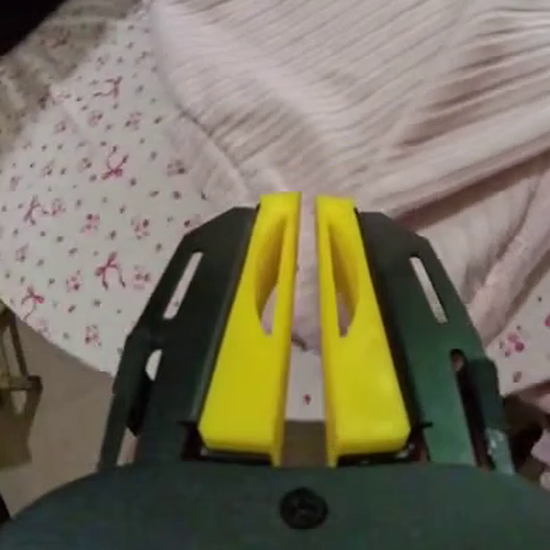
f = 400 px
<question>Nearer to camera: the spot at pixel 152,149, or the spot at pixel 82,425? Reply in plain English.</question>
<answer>It's the spot at pixel 152,149.</answer>
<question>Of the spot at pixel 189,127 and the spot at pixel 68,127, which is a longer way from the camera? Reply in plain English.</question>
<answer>That would be the spot at pixel 68,127.</answer>
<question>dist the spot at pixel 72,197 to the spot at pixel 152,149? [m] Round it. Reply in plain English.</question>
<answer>Looks like 0.09 meters.</answer>
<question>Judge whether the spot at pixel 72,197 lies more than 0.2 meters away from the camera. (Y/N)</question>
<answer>Y</answer>
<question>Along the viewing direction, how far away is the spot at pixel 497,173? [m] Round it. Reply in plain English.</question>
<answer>0.21 meters or so.</answer>
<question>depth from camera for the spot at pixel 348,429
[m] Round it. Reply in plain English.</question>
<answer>0.07 meters or so.</answer>
